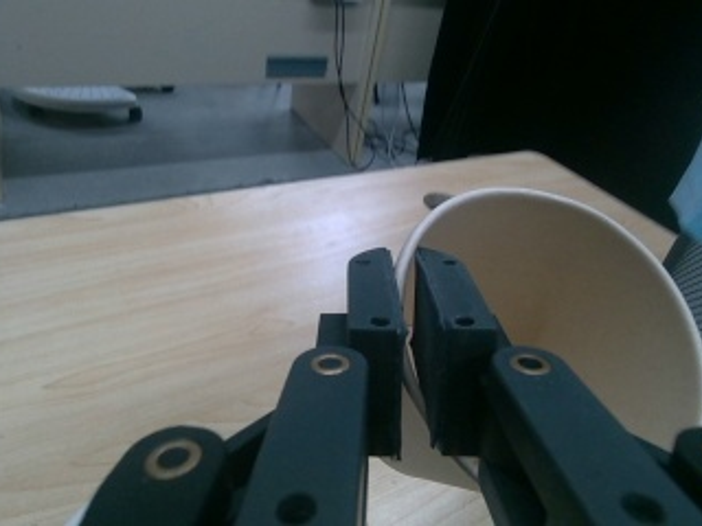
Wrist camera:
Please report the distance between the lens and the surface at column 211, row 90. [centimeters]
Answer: 227.9 cm.
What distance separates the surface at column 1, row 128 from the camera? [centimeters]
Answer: 164.4 cm.
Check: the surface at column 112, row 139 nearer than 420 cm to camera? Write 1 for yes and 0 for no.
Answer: 1
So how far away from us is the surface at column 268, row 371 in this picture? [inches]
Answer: 12.6 in.
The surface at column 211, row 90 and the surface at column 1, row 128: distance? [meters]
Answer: 0.910 m.
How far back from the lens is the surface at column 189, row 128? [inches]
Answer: 75.9 in.
